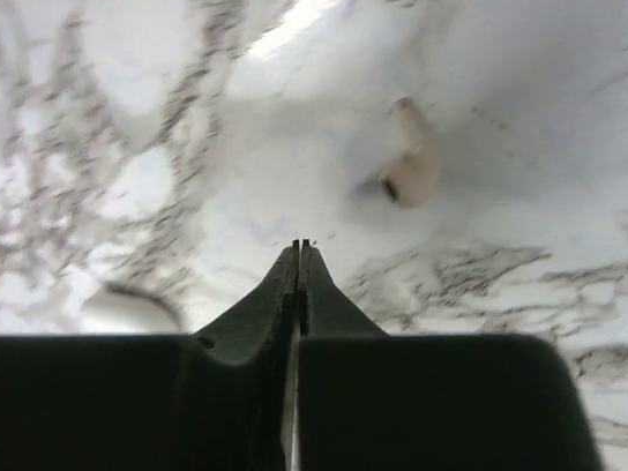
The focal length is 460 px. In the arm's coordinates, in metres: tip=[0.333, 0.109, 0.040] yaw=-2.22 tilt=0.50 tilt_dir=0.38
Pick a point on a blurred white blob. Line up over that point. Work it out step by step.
Blurred white blob: pixel (127, 309)
Spot straight below the gripper: (332, 213)
Error right in the picture ~ -0.119 m
Error up in the picture ~ -0.096 m
Picture right, in the arm's axes = (cos(yaw), sin(yaw)) = (cos(-2.22), sin(-2.22)) = (-0.605, -0.797)
Picture up, in the arm's axes = (-sin(yaw), cos(yaw)) = (0.797, -0.605)
Move = error right * picture right + error up * picture up = -0.119 * (-0.605, -0.797) + (-0.096) * (0.797, -0.605) = (-0.005, 0.153) m
New position = tip + move = (0.333, 0.109) + (-0.005, 0.153) = (0.328, 0.262) m
Length of the move = sqrt((-0.005)**2 + 0.153**2) = 0.153 m
Lined up before moving (within 0.02 m)? 0.153 >= 0.02, so no
